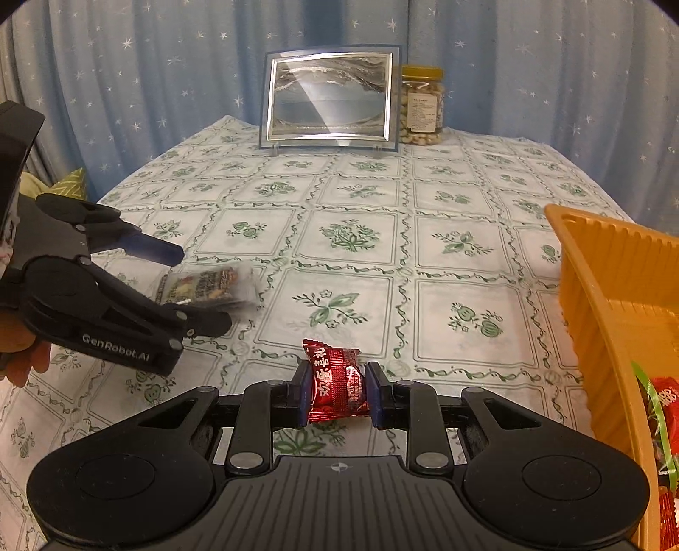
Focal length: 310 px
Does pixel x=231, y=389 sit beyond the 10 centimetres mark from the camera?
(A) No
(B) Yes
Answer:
B
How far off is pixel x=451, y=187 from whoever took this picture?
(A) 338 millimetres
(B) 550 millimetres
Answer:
A
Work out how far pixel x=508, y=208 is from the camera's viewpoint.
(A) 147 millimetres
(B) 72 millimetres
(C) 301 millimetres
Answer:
C
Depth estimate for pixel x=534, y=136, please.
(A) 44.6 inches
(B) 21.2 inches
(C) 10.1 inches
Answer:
B
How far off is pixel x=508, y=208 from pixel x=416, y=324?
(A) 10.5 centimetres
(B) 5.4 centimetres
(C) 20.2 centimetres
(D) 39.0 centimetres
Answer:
C
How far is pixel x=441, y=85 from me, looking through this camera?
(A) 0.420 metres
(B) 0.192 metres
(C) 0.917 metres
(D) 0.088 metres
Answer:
A
